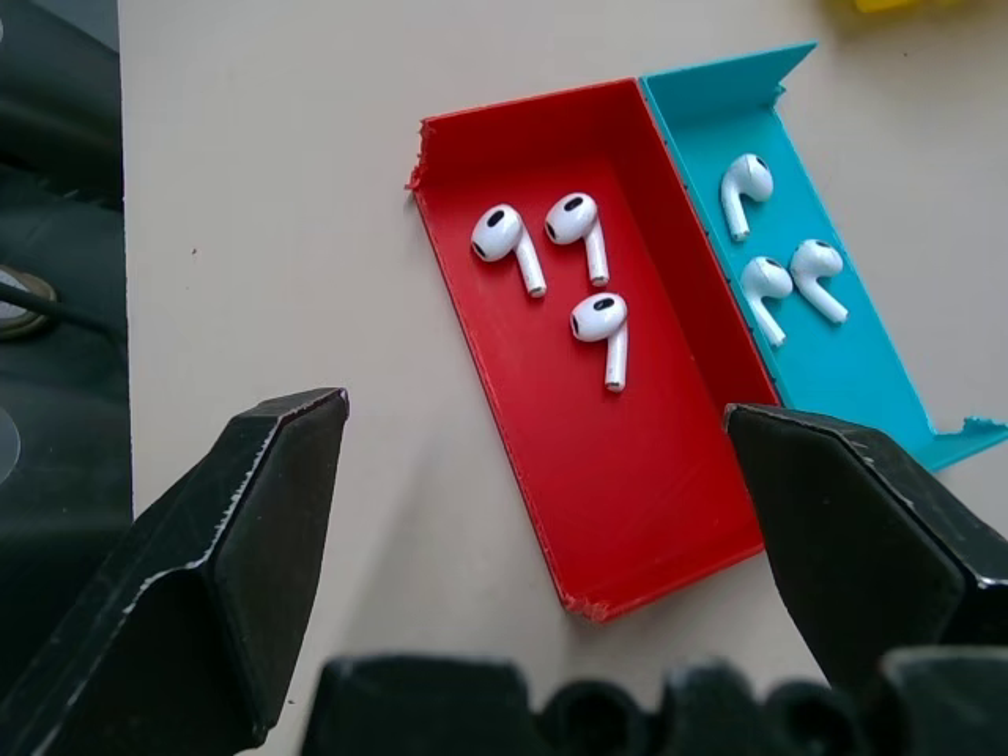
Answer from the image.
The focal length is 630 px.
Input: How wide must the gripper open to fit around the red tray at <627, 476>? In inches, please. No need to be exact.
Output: I'd put it at 3 in.
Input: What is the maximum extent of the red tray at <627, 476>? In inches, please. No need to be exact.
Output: 6 in or so.
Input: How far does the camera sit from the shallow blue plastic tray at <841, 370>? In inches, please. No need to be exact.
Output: Close to 9 in.
